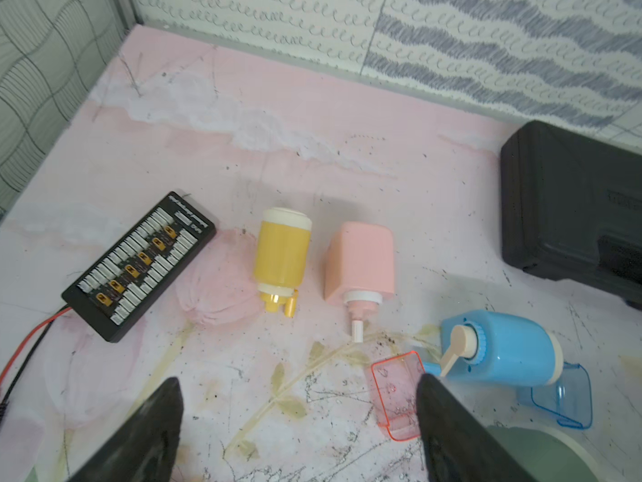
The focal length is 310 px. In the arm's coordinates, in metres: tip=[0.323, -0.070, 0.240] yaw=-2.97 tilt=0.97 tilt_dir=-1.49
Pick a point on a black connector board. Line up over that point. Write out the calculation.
Black connector board: pixel (139, 262)
Going straight down, the gripper lands at: (269, 396)
Gap right in the picture ≈ -0.139 m
Gap up in the picture ≈ 0.112 m
Picture right, in the arm's axes = (cos(yaw), sin(yaw)) = (cos(-2.97), sin(-2.97)) = (-0.985, -0.171)
Picture up, in the arm's axes = (-sin(yaw), cos(yaw)) = (0.171, -0.985)
Move = gap right × picture right + gap up × picture up = -0.139 × (-0.985, -0.171) + 0.112 × (0.171, -0.985) = (0.156, -0.087) m
Target = tip + move = (0.323, -0.070) + (0.156, -0.087) = (0.479, -0.157) m
Length of the move = √(0.156² + (-0.087)²) = 0.179 m
Lined up before the move (within 0.02 m)? 0.179 ≥ 0.02, so no
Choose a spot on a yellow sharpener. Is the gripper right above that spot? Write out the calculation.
Yellow sharpener: pixel (280, 252)
Going straight down, the gripper lands at: (269, 396)
Gap right in the picture ≈ 0.000 m
Gap up in the picture ≈ 0.102 m
Picture right, in the arm's axes = (cos(yaw), sin(yaw)) = (cos(-2.97), sin(-2.97)) = (-0.985, -0.171)
Picture up, in the arm's axes = (-sin(yaw), cos(yaw)) = (0.171, -0.985)
Move = gap right × picture right + gap up × picture up = 0.000 × (-0.985, -0.171) + 0.102 × (0.171, -0.985) = (0.017, -0.100) m
Target = tip + move = (0.323, -0.070) + (0.017, -0.100) = (0.340, -0.170) m
Length of the move = √(0.017² + (-0.100)²) = 0.101 m
Lined up (within 0.02 m)? 0.101 ≥ 0.02, so no
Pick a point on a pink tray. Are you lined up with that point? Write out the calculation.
Pink tray: pixel (396, 393)
Going straight down, the gripper lands at: (269, 396)
Gap right in the picture ≈ 0.126 m
Gap up in the picture ≈ 0.002 m
Picture right, in the arm's axes = (cos(yaw), sin(yaw)) = (cos(-2.97), sin(-2.97)) = (-0.985, -0.171)
Picture up, in the arm's axes = (-sin(yaw), cos(yaw)) = (0.171, -0.985)
Move = gap right × picture right + gap up × picture up = 0.126 × (-0.985, -0.171) + 0.002 × (0.171, -0.985) = (-0.124, -0.024) m
Target = tip + move = (0.323, -0.070) + (-0.124, -0.024) = (0.199, -0.094) m
Length of the move = √((-0.124)² + (-0.024)²) = 0.126 m
Lined up (within 0.02 m)? 0.126 ≥ 0.02, so no
